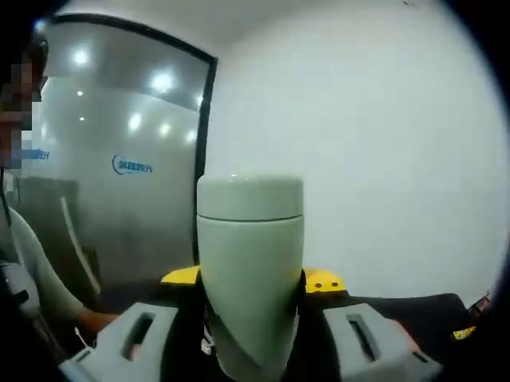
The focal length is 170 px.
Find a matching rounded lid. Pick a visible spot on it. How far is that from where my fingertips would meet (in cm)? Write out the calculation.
Where the fingertips would meet: at (267, 258), depth ≈ 12.8 cm
Matching rounded lid: at (241, 198), depth ≈ 6.6 cm
Forward = object depth - fingertip depth = 6.6 - 12.8 = -6.2 cm
Right of the fingertips ≈ -1.6 cm
Down from the fingertips ≈ -5.2 cm
Distance = √(forward² + right² + down²) = √((-6.2)² + (-1.6)² + (-5.2)²) = 8.2 cm
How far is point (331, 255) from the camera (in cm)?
54.6
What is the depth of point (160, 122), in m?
0.826
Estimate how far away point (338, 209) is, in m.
0.548
